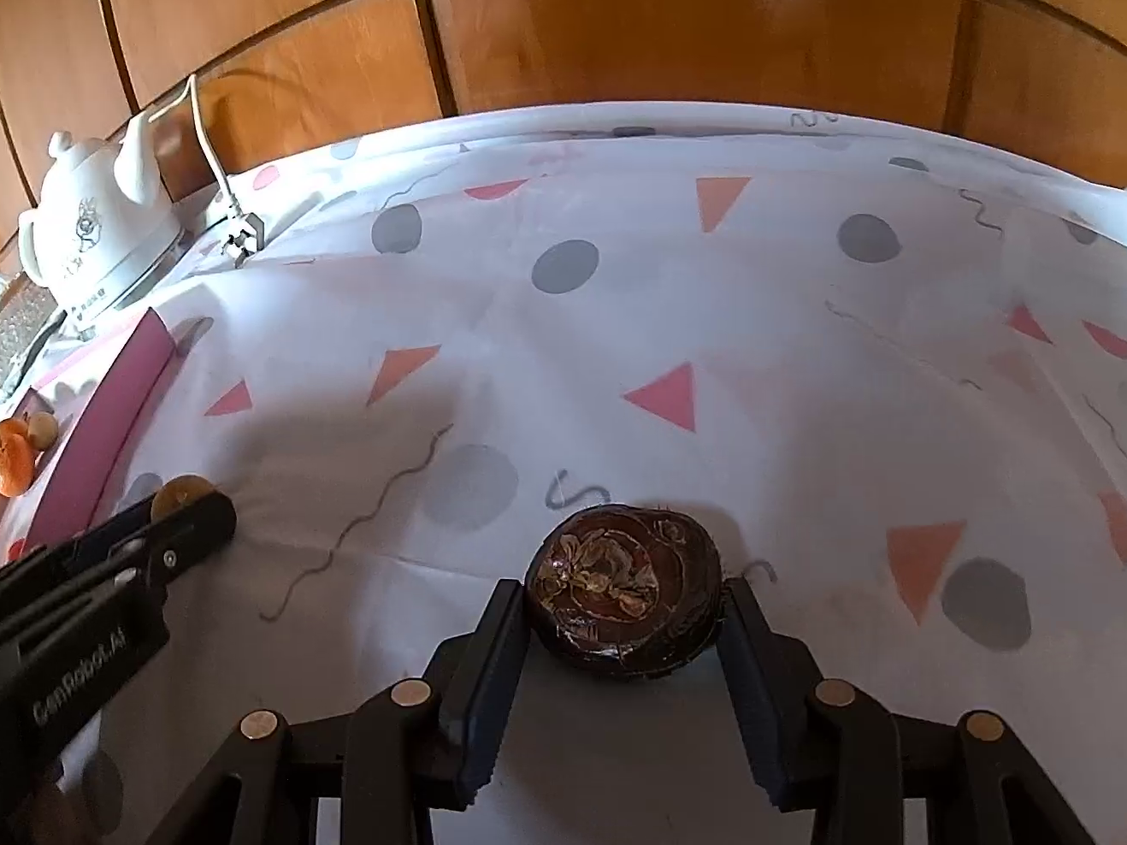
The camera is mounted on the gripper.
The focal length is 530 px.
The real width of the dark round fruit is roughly 4.3 cm.
